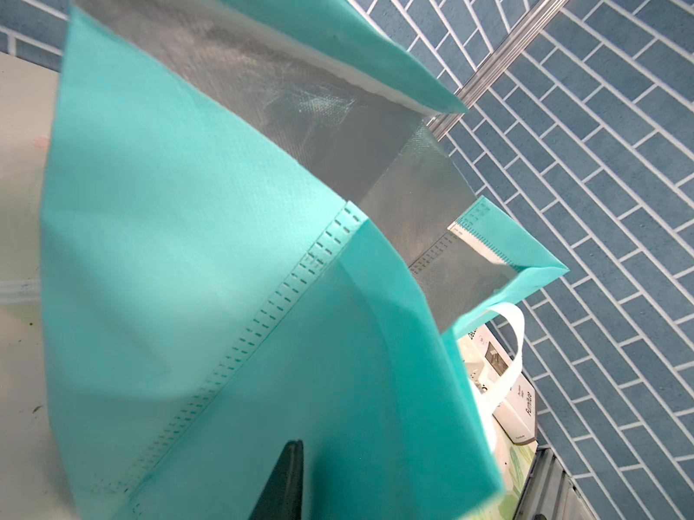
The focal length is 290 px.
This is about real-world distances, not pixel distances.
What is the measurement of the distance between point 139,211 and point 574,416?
84.5 cm

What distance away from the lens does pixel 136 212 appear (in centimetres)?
7.1

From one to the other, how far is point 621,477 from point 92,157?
2.962ft

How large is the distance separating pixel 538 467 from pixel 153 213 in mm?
773

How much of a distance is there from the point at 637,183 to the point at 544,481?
0.553 meters

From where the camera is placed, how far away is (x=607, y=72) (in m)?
0.622

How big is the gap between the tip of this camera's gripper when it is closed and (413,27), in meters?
0.672

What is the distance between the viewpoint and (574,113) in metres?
0.652

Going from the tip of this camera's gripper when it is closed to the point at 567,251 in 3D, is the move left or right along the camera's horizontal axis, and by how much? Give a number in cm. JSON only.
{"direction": "right", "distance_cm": 47.1}

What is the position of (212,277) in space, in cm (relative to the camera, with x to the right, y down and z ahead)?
(-3.9, 0.5, 8.2)

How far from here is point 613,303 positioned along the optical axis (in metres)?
0.606

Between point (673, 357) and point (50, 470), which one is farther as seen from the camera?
point (673, 357)

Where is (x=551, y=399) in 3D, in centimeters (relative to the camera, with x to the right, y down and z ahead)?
(45.3, 29.4, 66.1)

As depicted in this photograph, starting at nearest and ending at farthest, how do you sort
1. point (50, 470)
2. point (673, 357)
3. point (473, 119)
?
point (50, 470) → point (673, 357) → point (473, 119)

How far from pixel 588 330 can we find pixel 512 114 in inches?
18.78

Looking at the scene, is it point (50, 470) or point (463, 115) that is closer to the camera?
point (50, 470)

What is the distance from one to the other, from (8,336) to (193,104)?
0.819 ft

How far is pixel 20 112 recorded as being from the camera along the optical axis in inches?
11.31

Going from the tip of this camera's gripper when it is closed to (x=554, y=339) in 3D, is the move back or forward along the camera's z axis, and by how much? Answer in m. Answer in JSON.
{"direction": "forward", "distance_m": 0.569}

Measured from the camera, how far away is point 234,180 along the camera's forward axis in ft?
0.231

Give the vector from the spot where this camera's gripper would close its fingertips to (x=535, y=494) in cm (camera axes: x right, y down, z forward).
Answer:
(33.1, 32.4, 40.8)

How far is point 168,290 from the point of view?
8.1cm

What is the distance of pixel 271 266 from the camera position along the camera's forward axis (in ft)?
0.272

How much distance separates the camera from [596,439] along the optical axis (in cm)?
61.2

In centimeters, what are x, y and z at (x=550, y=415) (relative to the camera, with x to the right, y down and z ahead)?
(45.3, 32.7, 66.0)

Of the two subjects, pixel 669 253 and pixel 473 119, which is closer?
pixel 669 253

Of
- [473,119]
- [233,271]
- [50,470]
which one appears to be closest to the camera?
[233,271]
